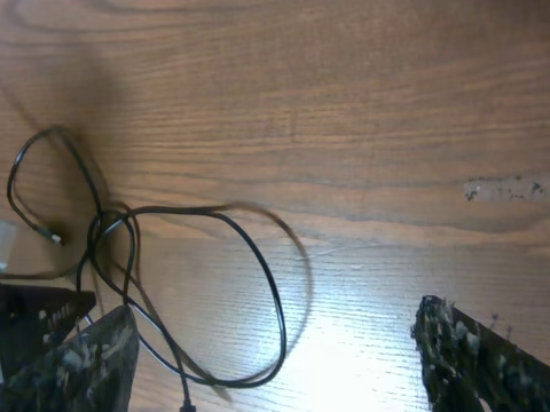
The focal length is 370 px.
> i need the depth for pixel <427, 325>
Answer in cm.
Looks like 8.9 centimeters.
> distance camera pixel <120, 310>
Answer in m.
0.088 meters or so.
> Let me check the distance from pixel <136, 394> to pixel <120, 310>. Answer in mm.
The distance is about 373 millimeters.
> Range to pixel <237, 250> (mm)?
337 millimeters or so.
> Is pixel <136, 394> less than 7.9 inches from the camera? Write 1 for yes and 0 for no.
0
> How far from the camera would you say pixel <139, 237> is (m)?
That's 0.374 meters.
